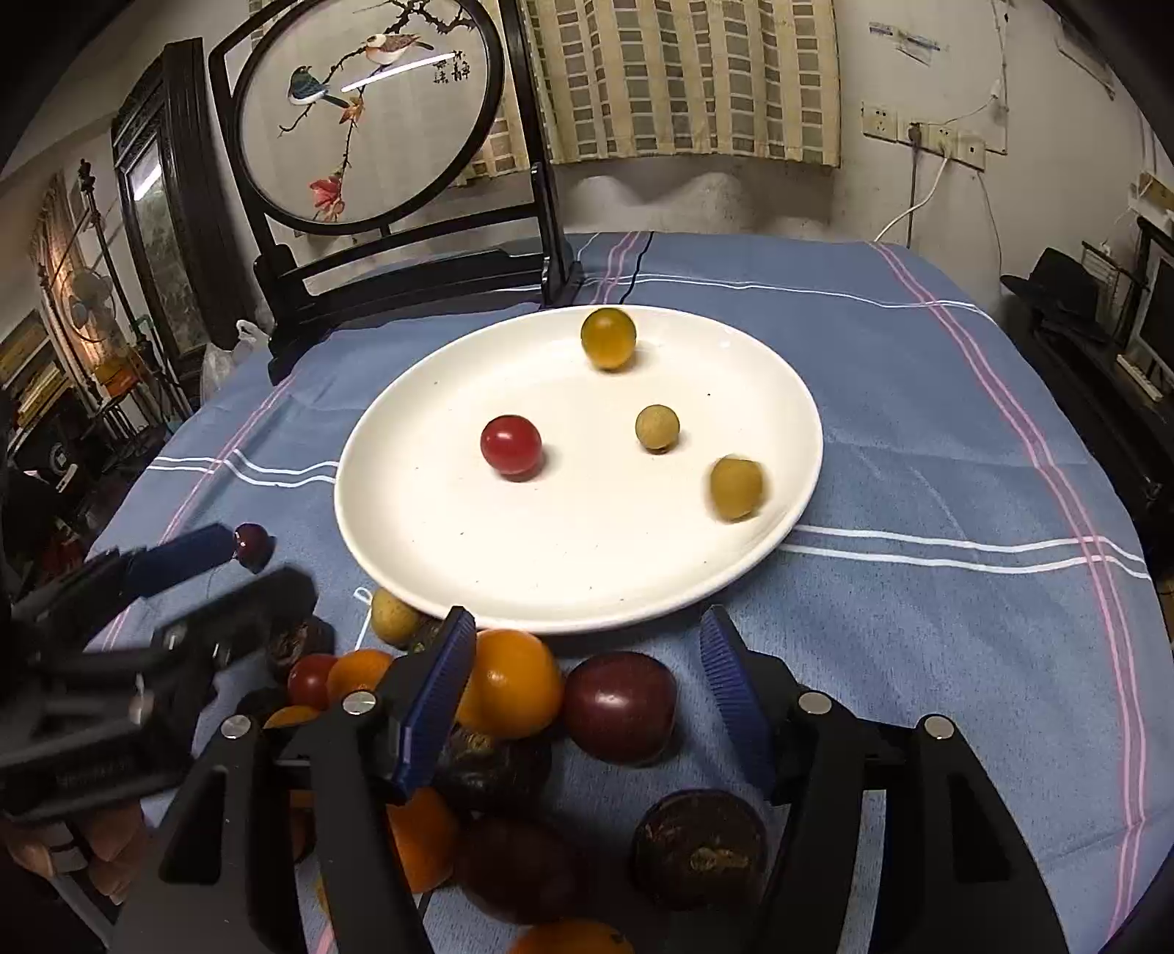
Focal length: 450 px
Does sliding the red tomato at pixel x=511, y=445 across to the orange at pixel x=511, y=697 bring it closer to the camera or take it farther from the camera? Answer: closer
would the orange at pixel x=511, y=697 travel farther from the camera or closer to it on its way to the white oval plate at pixel x=613, y=538? Answer: farther
With respect to the picture, does the orange at pixel x=511, y=697 head down or up to reach the white oval plate at pixel x=613, y=538? Answer: up
Hey, can you tell me if the red tomato at pixel x=511, y=445 is wider than 2 inches? Reply YES or NO. Answer: NO
Which direction on screen, down or up, brings the red tomato at pixel x=511, y=445 to the orange at pixel x=511, y=697? Answer: down
